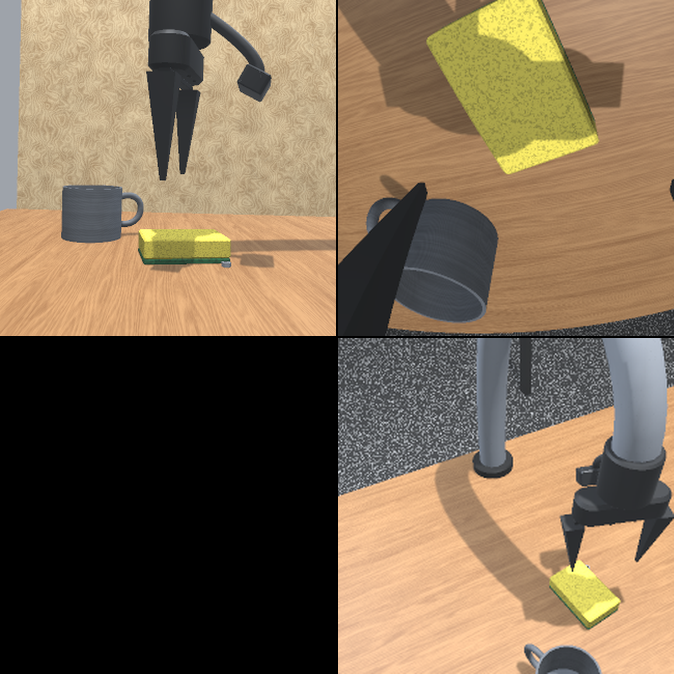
### Range to the sponge at (516, 81) (millimeters)? A rough figure will do.
174 millimetres

### In three-dimensional space, how far apart are the sponge at (516, 81) and the mug at (449, 254) (millimeters)? A rough figure will do.
139 millimetres

### what is distance of pixel (563, 321) to the camera
(Unit: millimeters) A rough figure will do.
401 millimetres

### Any idea how far pixel (386, 183) is from pixel (401, 168) (millimeters)? A rough figure will do.
28 millimetres

### Compute the depth of the mug at (449, 254) in camera coordinates. (Unit: millimeters) A rough figure will do.
235 millimetres

### Order pixel (401, 168) and pixel (501, 290) by distance to the camera: which is closest?
Pixel (401, 168)

